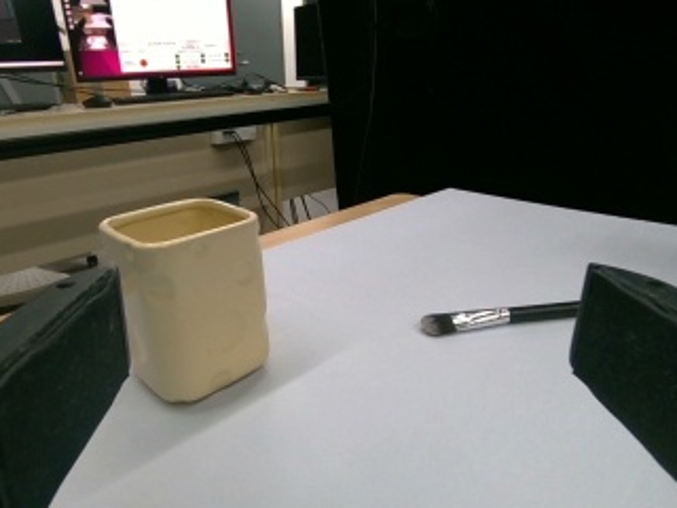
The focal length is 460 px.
<question>Which object lies further away from the lens, the cup at column 191, row 297 or the brush at column 498, row 316?</question>
<answer>The brush.</answer>
<question>From where this photo was taken, how far away is the point at column 489, row 185?</question>
<answer>151.2 centimetres.</answer>
<question>At what distance from the camera does the point at column 106, row 280 appear?</question>
<answer>8.1 centimetres.</answer>
<question>Can you estimate how far the brush at column 498, row 316 is from the cup at column 191, row 297?</question>
<answer>23.7 centimetres.</answer>
